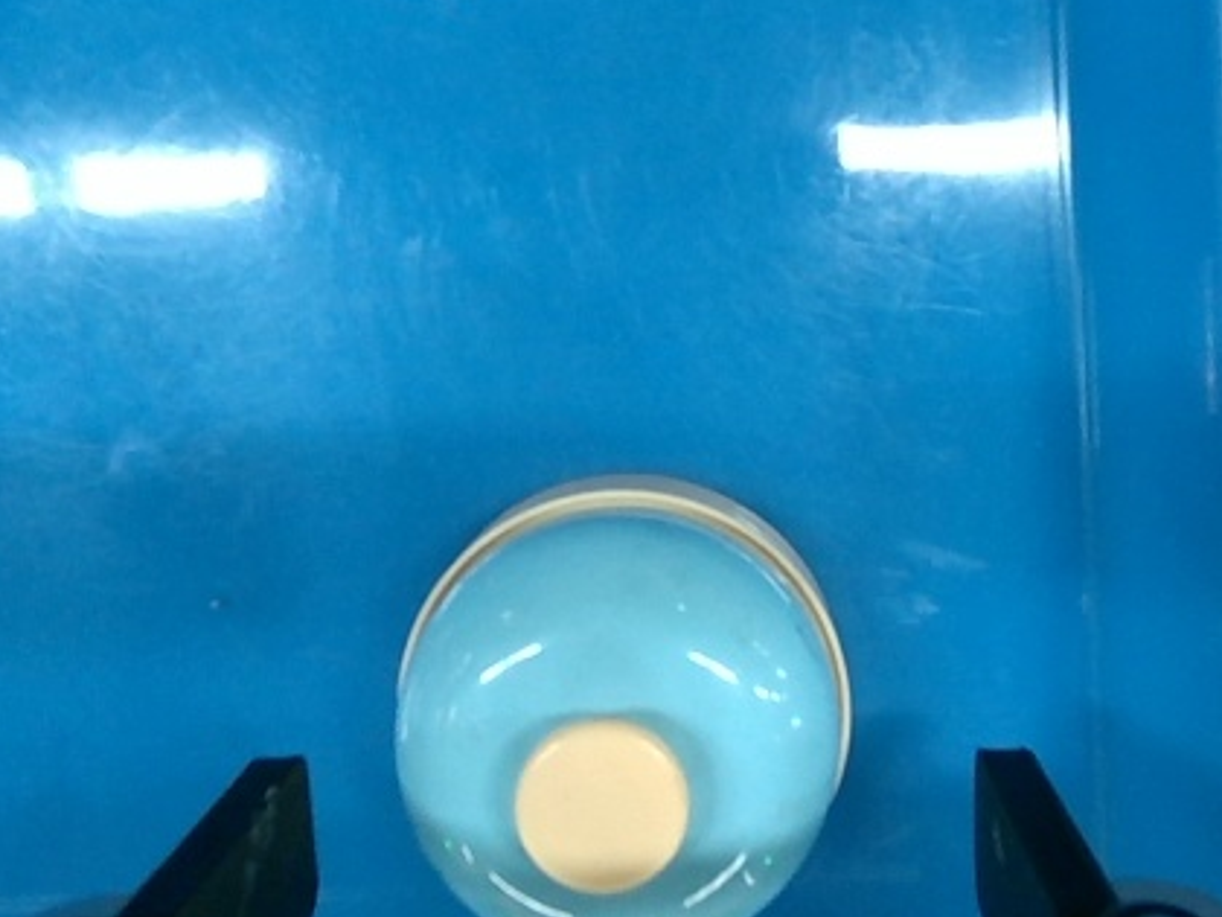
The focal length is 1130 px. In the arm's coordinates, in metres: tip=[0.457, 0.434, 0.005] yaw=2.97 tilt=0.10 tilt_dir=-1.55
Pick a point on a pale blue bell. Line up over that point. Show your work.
Pale blue bell: pixel (624, 723)
Where the gripper would land: (642, 772)
Offset right in the image ≈ 0.001 m
Offset up in the image ≈ 0.018 m
Image right, in the arm's axes = (cos(yaw), sin(yaw)) = (cos(2.97), sin(2.97)) = (-0.985, 0.171)
Image up, in the arm's axes = (-sin(yaw), cos(yaw)) = (-0.171, -0.985)
Move = offset right × image right + offset up × image up = 0.001 × (-0.985, 0.171) + 0.018 × (-0.171, -0.985) = (-0.004, -0.018) m
Goal = tip + move = (0.457, 0.434) + (-0.004, -0.018) = (0.453, 0.416) m
Length of the move = √((-0.004)² + (-0.018)²) = 0.018 m
Lined up before moving (within 0.02 m)? 0.018 < 0.02, so yes
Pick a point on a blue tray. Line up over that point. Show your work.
Blue tray: pixel (653, 97)
Where the gripper would land: (642, 772)
Offset right in the image ≈ 0.002 m
Offset up in the image ≈ 0.099 m
Image right, in the arm's axes = (cos(yaw), sin(yaw)) = (cos(2.97), sin(2.97)) = (-0.985, 0.171)
Image up, in the arm's axes = (-sin(yaw), cos(yaw)) = (-0.171, -0.985)
Move = offset right × image right + offset up × image up = 0.002 × (-0.985, 0.171) + 0.099 × (-0.171, -0.985) = (-0.019, -0.097) m
Goal = tip + move = (0.457, 0.434) + (-0.019, -0.097) = (0.438, 0.337) m
Length of the move = √((-0.019)² + (-0.097)²) = 0.099 m
Lined up before moving (within 0.02 m)? 0.099 ≥ 0.02, so no
